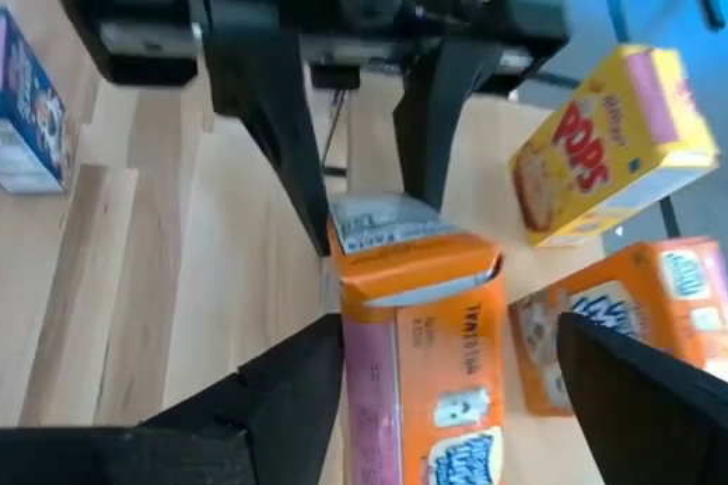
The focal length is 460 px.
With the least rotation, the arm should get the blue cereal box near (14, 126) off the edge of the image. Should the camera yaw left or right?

right

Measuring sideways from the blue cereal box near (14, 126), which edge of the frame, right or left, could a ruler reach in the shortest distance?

left

